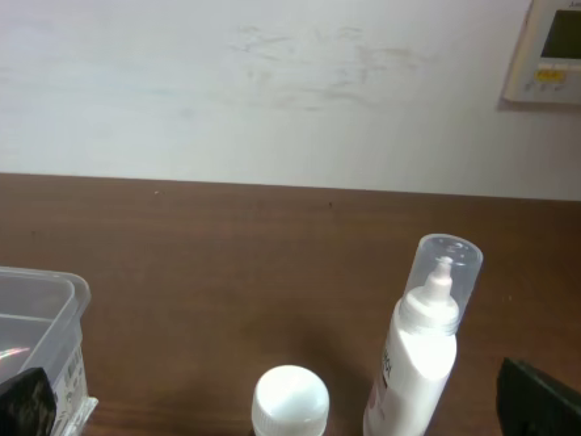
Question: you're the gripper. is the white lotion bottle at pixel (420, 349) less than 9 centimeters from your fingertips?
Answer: No.

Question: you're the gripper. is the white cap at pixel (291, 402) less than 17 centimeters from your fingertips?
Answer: Yes.

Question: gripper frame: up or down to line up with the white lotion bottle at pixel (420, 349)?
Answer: Down.

